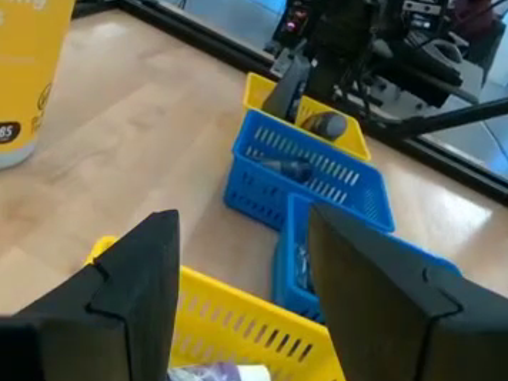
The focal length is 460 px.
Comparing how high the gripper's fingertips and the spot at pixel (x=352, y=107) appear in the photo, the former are lower.
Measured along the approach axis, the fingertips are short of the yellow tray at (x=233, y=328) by 10.6 cm.
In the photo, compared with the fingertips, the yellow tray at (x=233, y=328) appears lower.
